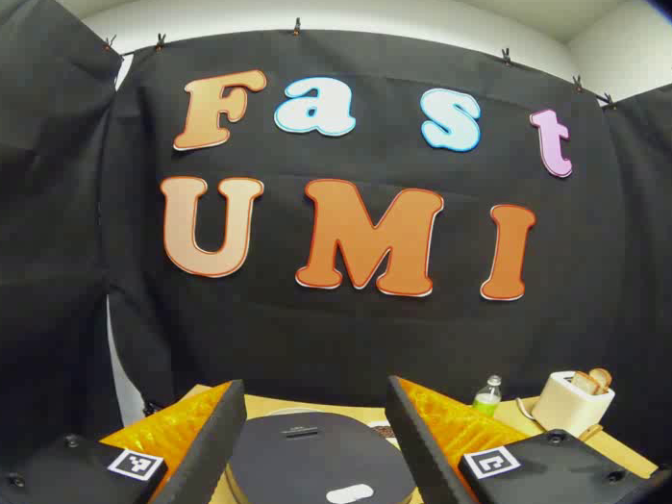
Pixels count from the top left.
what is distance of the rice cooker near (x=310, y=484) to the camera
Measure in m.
0.245 m
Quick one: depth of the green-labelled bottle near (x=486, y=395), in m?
0.559 m
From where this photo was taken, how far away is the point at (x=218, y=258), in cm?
81.9 cm
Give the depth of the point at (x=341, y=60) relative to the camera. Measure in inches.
32.0 in
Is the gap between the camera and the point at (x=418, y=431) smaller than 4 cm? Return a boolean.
False
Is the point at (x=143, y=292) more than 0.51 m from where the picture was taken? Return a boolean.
True
